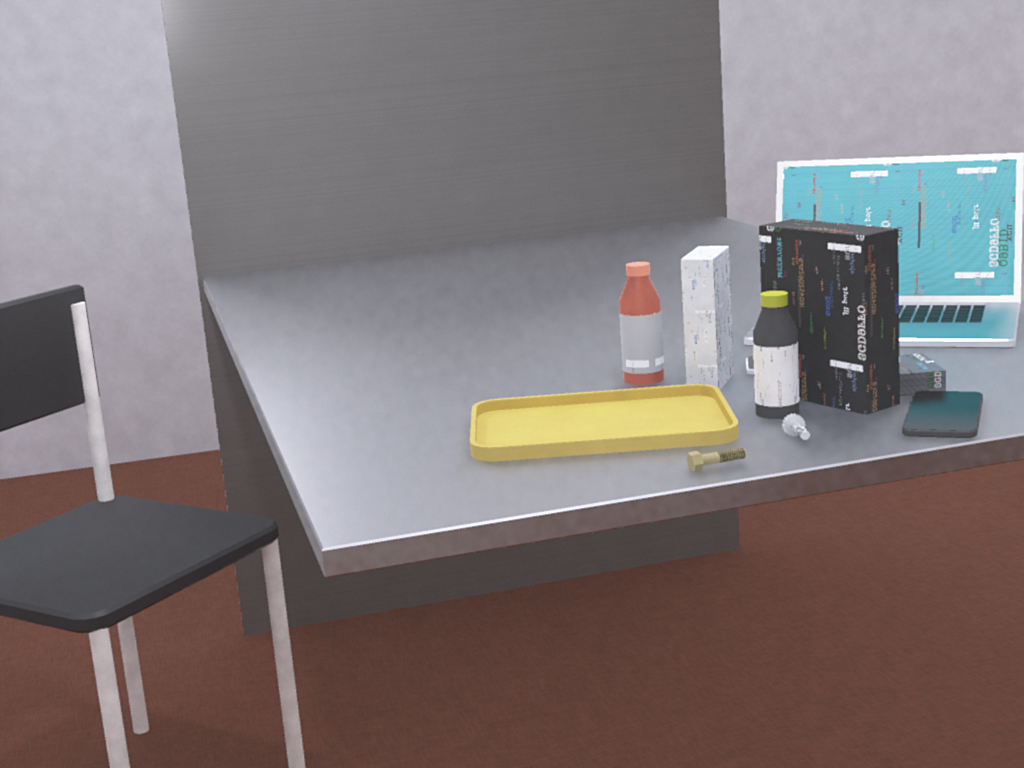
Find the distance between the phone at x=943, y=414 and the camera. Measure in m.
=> Roughly 1.60 m.
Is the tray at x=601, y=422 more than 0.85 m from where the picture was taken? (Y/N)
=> Y
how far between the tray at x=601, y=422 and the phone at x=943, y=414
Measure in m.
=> About 0.38 m.
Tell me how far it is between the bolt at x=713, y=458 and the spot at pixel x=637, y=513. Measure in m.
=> Close to 0.12 m.
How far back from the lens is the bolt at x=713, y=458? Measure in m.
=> 1.50 m.
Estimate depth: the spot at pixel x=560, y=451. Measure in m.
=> Roughly 1.59 m from the viewpoint.
